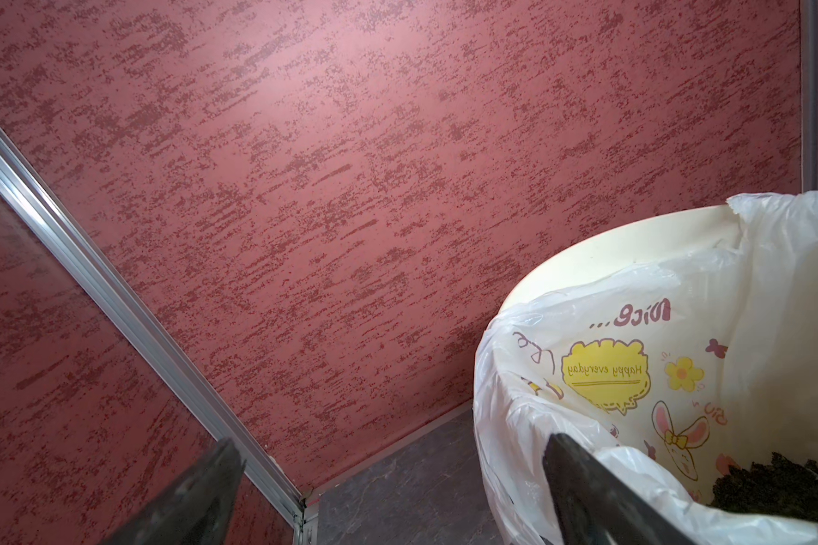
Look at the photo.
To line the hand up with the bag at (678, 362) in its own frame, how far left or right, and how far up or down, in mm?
293 right / 131 down

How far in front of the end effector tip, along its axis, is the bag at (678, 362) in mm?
184

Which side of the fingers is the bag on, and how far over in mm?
293 right

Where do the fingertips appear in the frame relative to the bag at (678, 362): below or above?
below

